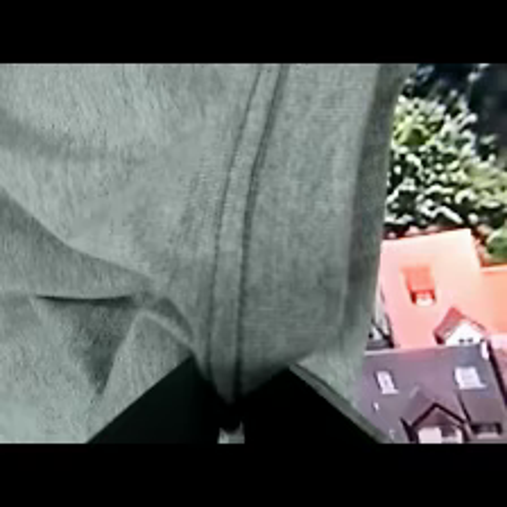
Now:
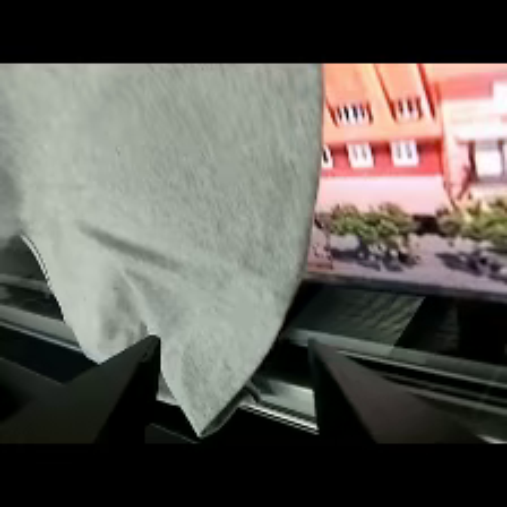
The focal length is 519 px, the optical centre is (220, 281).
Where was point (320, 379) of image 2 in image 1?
on the gripper
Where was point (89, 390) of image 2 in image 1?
on the gripper
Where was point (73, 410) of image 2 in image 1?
on the gripper
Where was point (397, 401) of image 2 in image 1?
on the gripper
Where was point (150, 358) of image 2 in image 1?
on the gripper
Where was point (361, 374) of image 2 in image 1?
on the gripper
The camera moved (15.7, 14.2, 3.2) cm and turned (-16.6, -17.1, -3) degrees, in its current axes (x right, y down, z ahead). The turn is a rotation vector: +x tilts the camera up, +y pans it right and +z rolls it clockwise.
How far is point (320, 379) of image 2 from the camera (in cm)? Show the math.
Same point in image 1: it moves with the camera, so can't triangulate
Estimated depth ~ 16.7 cm
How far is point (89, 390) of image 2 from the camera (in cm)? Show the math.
Same point in image 1: it moves with the camera, so can't triangulate
Estimated depth ~ 15.8 cm
